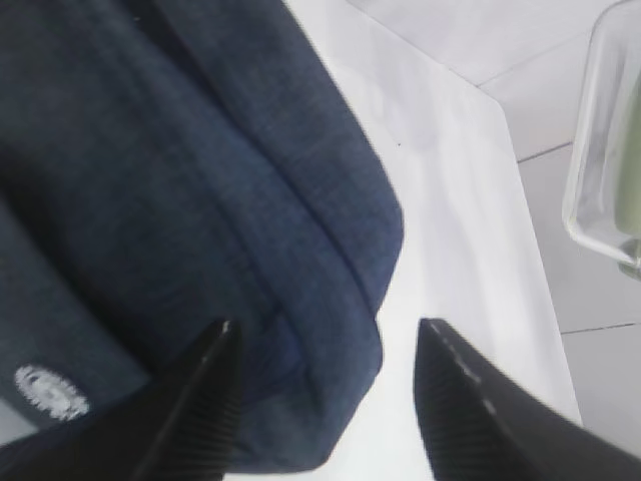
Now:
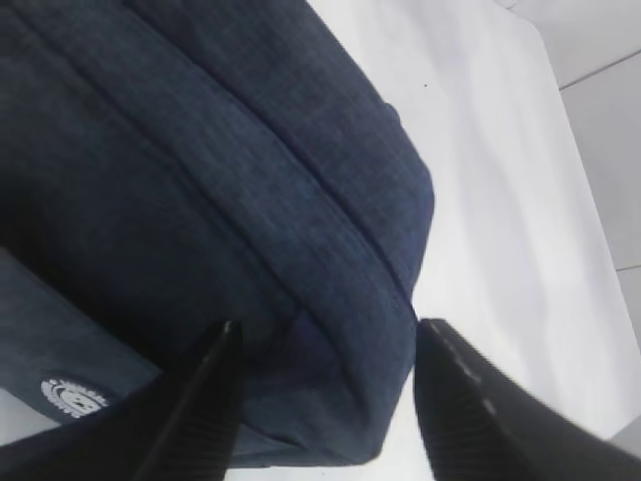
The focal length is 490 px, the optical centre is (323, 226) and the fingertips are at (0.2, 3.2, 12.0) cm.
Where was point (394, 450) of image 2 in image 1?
[340, 459]
